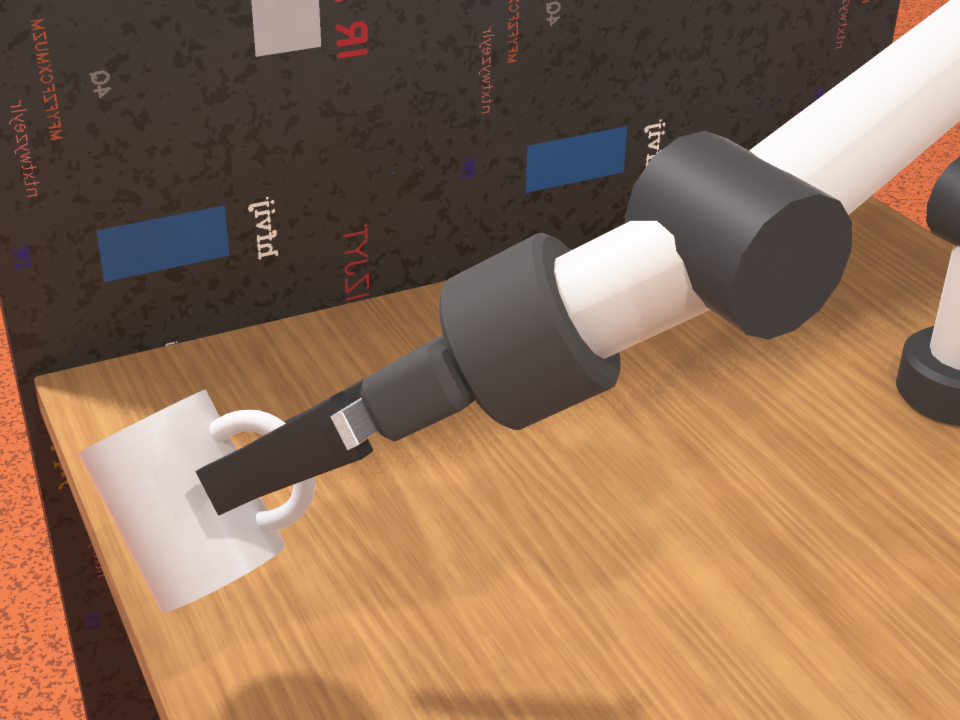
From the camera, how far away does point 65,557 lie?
1.02 meters

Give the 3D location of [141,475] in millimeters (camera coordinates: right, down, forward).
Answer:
(-151, 52, 606)

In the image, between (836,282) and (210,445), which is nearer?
(836,282)

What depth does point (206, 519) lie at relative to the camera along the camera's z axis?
61.0cm

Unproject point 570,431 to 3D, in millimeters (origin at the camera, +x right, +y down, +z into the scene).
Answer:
(59, 47, 885)

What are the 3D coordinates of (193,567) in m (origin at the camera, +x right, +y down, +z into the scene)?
(-0.128, 0.093, 0.608)

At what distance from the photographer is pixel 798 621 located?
742 mm

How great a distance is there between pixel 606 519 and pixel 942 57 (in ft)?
1.12

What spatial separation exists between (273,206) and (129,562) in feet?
0.94

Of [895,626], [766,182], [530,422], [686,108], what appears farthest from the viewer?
[686,108]

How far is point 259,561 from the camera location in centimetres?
61.9

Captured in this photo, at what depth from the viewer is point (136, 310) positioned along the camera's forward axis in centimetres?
93.8

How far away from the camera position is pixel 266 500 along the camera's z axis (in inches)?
32.35

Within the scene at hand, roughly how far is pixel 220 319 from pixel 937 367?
1.620 ft

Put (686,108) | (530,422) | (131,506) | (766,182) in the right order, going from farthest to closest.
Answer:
(686,108), (131,506), (530,422), (766,182)

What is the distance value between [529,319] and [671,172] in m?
0.08

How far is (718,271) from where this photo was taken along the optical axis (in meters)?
0.51

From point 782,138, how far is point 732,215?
62 millimetres

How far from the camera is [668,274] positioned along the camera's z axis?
0.53 m

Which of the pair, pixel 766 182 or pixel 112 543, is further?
pixel 112 543

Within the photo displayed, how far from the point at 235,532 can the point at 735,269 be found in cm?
26.0

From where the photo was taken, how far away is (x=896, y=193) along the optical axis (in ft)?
9.52
